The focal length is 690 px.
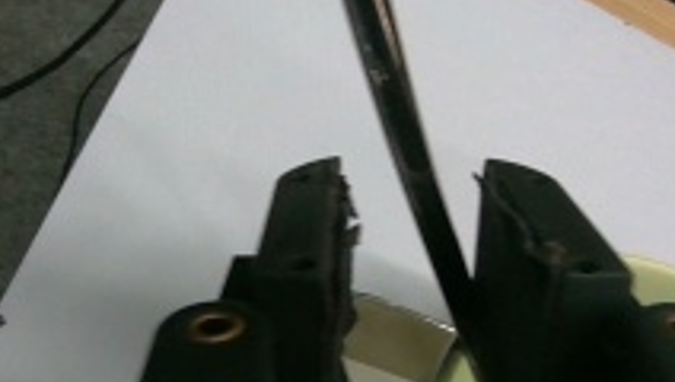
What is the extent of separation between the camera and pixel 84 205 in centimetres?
16.6

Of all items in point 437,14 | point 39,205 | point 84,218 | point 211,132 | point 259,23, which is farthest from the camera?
point 39,205

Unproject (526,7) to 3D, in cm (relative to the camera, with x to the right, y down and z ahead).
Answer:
(8.5, -8.2, 30.9)

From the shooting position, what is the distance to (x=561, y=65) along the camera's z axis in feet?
0.966

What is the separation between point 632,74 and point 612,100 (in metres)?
0.030

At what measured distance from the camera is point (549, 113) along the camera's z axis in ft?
0.887

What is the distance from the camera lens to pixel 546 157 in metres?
0.252

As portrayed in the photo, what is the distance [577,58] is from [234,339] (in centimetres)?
27.0

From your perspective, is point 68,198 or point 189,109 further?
point 189,109

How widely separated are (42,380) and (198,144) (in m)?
0.075

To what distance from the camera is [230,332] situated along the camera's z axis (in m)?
0.071

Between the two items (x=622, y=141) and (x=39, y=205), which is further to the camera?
(x=39, y=205)

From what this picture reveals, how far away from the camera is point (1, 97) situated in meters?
0.898

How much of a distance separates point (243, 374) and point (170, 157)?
12.7 centimetres

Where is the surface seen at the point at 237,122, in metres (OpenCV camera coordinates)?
(-0.029, -0.020, 0.200)

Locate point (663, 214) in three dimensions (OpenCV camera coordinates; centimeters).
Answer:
(12.6, 0.9, 26.4)

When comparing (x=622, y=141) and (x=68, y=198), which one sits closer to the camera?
(x=68, y=198)

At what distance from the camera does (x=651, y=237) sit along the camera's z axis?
0.252 m

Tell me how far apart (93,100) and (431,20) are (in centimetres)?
78.0

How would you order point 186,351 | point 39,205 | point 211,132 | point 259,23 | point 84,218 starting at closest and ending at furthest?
point 186,351 < point 84,218 < point 211,132 < point 259,23 < point 39,205

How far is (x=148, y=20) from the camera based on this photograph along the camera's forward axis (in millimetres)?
1079

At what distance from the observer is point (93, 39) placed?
1.012m

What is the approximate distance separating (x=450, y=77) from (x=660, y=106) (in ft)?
0.389
